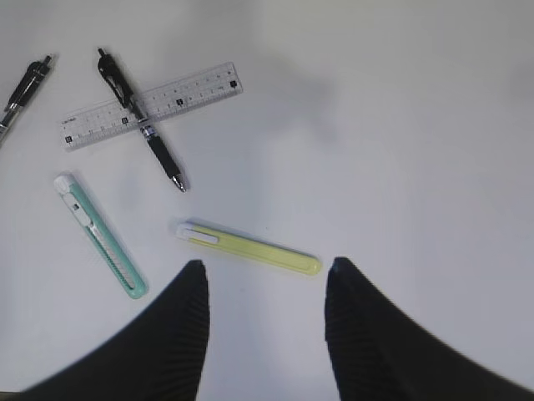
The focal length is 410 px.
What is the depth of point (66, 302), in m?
0.376
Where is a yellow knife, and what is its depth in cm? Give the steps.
Location: (249, 248)
Opposite edges: (177, 229), (320, 268)
Size in pixels = √((320 - 177)² + (268 - 229)²) = 148 px
Real size ≈ 12.8 cm
Distance = focal length × real size / size in pixels = 410 × 12.8 / 148 = 35.5 cm
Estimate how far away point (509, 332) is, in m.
0.348
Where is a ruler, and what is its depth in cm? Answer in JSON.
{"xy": [154, 104], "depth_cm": 36.3}
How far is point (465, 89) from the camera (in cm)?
35.0
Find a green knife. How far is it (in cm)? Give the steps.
Location: (100, 236)
Opposite edges: (60, 175), (141, 295)
Size in pixels = √((141 - 60)² + (295 - 175)²) = 145 px
Real size ≈ 12.7 cm
Distance = focal length × real size / size in pixels = 410 × 12.7 / 145 = 35.9 cm
